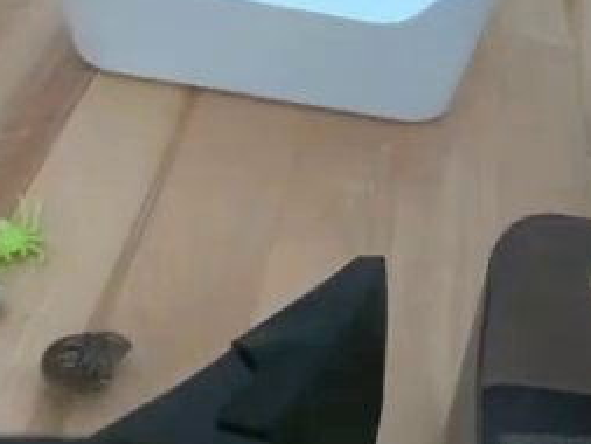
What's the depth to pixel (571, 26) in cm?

Roughly 43.1cm

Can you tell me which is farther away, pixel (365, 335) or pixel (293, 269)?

Pixel (293, 269)

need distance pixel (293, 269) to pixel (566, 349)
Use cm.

Roughly 10.7cm

